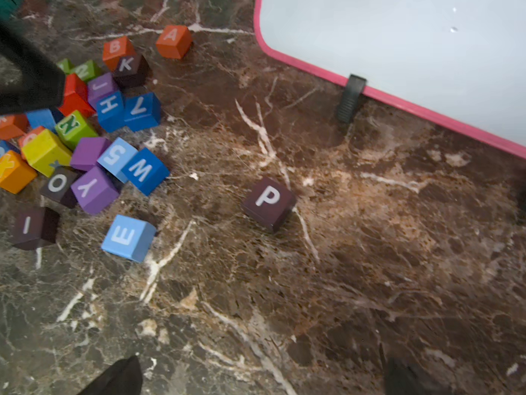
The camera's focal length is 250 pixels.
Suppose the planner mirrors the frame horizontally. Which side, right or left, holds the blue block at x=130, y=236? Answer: Right
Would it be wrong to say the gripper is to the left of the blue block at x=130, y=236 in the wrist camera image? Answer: Yes
